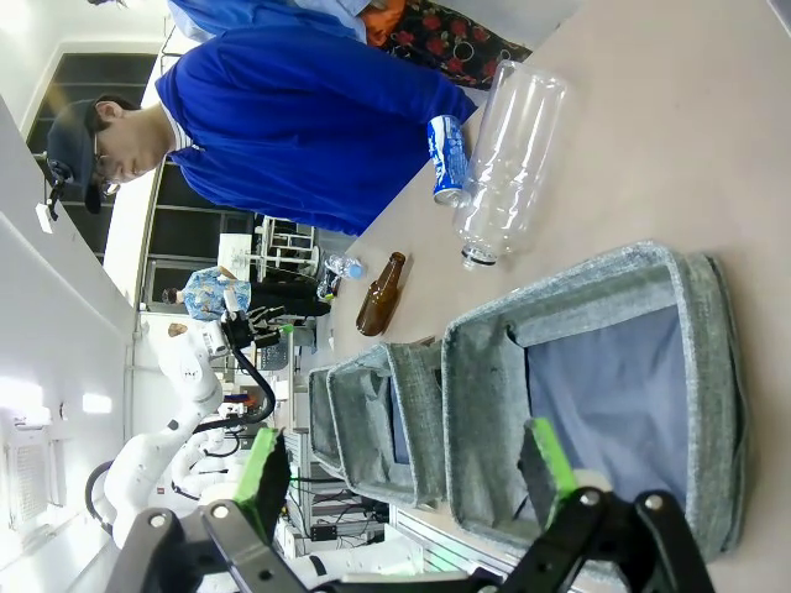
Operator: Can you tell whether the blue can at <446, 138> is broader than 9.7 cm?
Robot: No
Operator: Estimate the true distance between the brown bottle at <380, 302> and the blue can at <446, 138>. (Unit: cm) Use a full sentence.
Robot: A straight line from the brown bottle at <380, 302> to the blue can at <446, 138> would be 33.5 cm long.
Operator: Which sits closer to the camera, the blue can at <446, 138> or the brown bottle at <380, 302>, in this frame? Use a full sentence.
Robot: Of the blue can at <446, 138> and the brown bottle at <380, 302>, the shallower in depth is the blue can.
